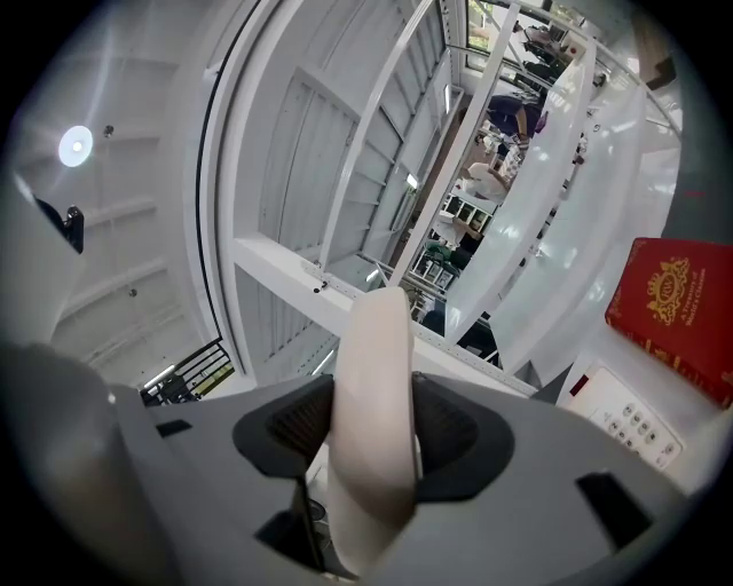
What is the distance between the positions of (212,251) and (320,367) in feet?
15.620

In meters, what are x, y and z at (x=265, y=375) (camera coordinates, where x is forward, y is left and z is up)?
(2.522, 1.812, -1.476)

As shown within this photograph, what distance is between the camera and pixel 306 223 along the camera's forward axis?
211.1cm

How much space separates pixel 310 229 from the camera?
2.248 meters

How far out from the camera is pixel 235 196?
2.995 feet

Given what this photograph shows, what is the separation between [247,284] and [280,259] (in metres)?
0.670

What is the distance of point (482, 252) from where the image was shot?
979 millimetres

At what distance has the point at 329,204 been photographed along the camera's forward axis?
7.561 feet

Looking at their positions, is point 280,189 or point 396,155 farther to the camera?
point 280,189

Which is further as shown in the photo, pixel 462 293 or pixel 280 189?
pixel 280 189

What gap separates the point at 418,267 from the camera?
17.178 feet

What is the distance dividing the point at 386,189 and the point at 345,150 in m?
1.381

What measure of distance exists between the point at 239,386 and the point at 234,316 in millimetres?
1484

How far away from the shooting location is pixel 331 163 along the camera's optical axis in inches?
73.11

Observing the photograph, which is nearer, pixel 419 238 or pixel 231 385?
pixel 419 238

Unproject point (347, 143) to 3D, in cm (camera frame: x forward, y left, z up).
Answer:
(185.9, 30.1, 193.4)

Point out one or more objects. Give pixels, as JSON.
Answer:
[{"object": "cream handset", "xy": [376, 412]}]

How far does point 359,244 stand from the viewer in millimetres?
1391
